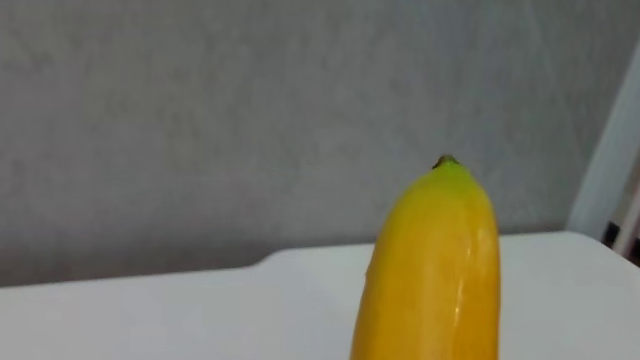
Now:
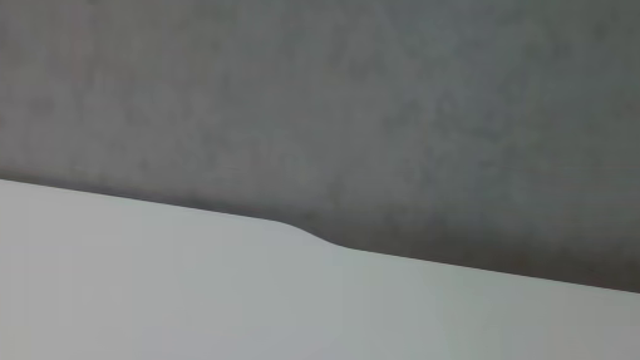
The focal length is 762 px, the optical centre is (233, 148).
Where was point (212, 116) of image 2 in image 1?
out of view
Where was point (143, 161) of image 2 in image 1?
out of view
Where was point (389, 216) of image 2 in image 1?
out of view
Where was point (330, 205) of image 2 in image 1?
out of view
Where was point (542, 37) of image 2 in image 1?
[16, 49]
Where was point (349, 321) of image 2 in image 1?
out of view
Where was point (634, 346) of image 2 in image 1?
[148, 334]
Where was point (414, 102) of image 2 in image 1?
out of view
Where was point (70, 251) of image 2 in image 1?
out of view
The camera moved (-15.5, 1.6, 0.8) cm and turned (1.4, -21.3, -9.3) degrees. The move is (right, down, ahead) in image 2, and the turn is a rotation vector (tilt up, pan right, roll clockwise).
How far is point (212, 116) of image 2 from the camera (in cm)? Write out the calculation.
Same point in image 1: out of view, so can't triangulate
Estimated depth ≈ 57.1 cm
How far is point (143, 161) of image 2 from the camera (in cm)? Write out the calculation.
Same point in image 1: out of view, so can't triangulate
Estimated depth ≈ 58.6 cm
